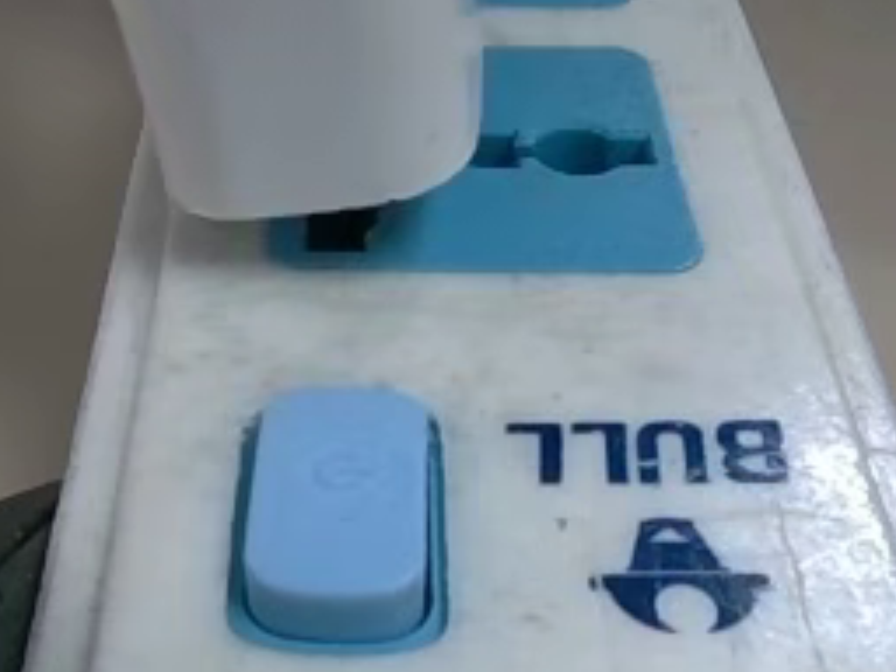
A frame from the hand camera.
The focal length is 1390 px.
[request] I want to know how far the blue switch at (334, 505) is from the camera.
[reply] It's about 8.1 cm away.
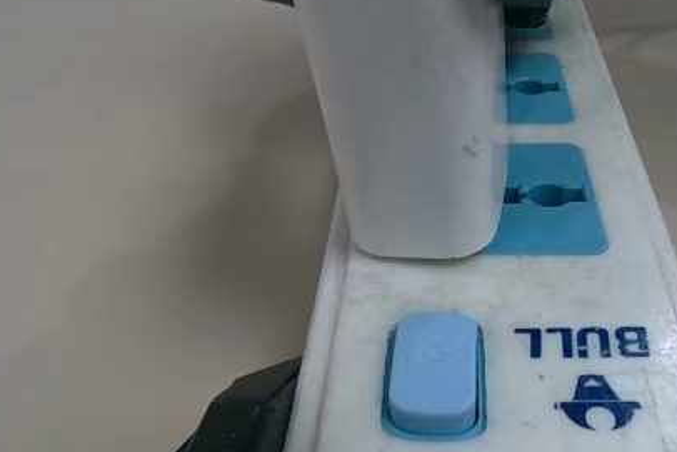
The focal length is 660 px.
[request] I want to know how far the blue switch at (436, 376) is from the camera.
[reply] It's about 8.2 cm away.
